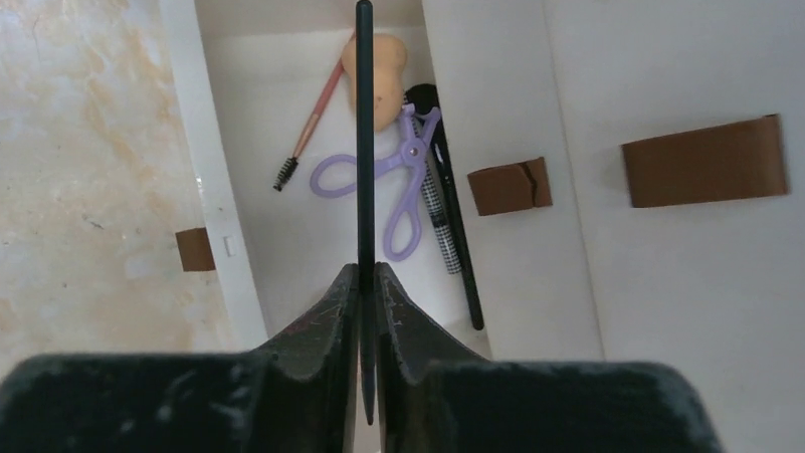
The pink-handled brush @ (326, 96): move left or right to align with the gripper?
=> right
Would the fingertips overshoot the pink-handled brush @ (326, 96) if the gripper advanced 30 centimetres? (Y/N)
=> Y
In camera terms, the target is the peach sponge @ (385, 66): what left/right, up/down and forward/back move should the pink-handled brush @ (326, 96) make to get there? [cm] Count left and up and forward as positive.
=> -3.6, 1.3, -1.8
